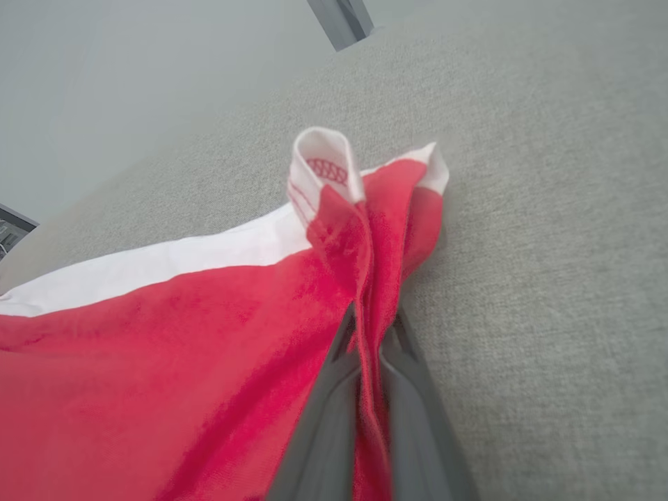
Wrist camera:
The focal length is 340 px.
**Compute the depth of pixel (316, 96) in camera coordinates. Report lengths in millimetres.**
Approximately 236 mm.

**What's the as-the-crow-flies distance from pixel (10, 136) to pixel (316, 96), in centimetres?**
Approximately 86.0 cm.

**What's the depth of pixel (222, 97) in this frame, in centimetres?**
Approximately 65.2 cm.

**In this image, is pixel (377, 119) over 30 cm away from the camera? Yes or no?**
No.

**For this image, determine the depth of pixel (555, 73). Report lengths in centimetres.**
Approximately 13.0 cm.

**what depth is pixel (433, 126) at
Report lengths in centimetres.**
Approximately 14.9 cm.

